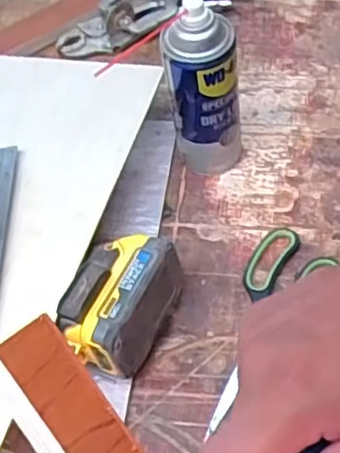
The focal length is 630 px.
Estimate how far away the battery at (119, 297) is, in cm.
49.1
